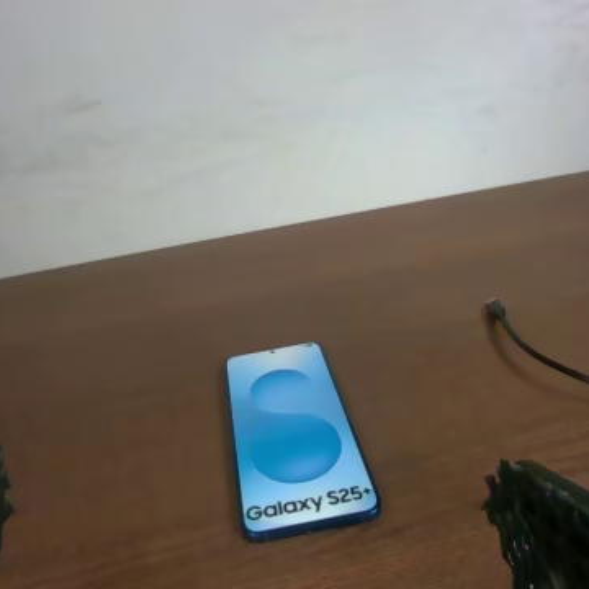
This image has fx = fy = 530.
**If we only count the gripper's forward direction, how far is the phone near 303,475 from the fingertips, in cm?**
about 15.6 centimeters

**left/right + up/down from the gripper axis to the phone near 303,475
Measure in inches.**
1.0 inches to the right, then 6.0 inches down

